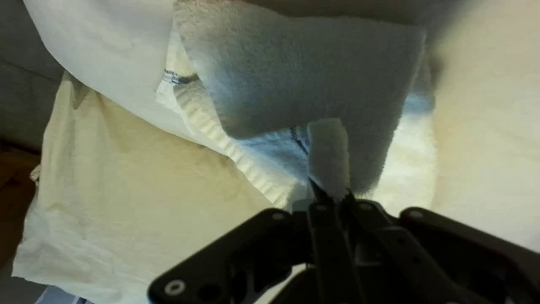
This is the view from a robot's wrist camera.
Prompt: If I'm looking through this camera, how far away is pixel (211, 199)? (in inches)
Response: 15.7 inches.

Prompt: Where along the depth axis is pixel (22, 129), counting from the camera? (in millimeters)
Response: Its depth is about 1565 millimeters.

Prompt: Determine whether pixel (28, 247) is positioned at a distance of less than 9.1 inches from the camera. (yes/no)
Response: No.

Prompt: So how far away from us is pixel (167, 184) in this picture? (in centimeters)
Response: It's about 38.9 centimeters away.

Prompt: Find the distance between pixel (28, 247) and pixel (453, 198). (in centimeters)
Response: Around 62.7 centimeters, point to point.

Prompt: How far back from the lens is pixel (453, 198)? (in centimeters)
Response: It's about 29.8 centimeters away.

